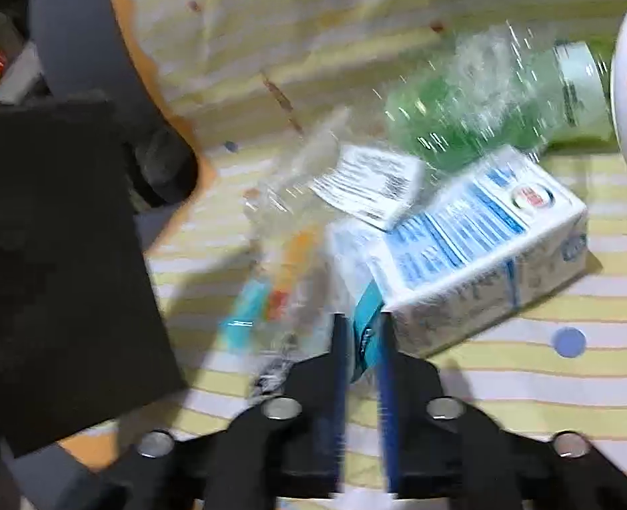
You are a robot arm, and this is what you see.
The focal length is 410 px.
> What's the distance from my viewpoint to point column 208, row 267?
Around 0.319 m.
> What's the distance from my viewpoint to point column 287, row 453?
Around 0.075 m.
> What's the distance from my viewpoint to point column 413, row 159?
Around 0.189 m.
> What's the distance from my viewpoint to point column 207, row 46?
Around 0.319 m.
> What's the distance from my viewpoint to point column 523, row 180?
Around 0.161 m.
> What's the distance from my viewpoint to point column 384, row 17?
Around 0.247 m.
